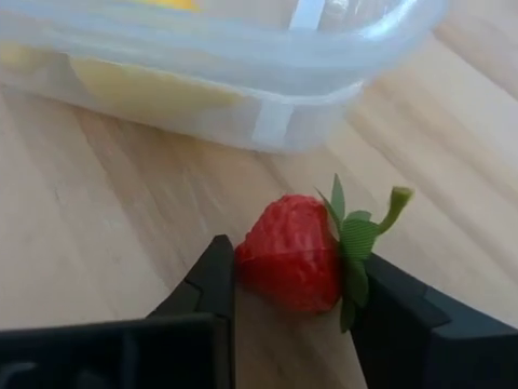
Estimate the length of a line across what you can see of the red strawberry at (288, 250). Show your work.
Actual span ~ 3.1 cm
Edges: (288, 196), (288, 308)
Apparent span = 308 - 196 = 112 px
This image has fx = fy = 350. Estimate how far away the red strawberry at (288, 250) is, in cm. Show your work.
Depth = focal length * actual span / apparent span = 350 * 3.1 / 112 = 9.7 cm
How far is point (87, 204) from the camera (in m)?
0.125
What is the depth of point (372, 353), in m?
0.084
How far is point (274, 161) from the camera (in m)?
0.127
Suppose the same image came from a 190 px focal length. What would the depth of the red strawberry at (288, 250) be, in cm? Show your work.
Depth = focal length * actual span / apparent span = 190 * 3.1 / 112 = 5.3 cm
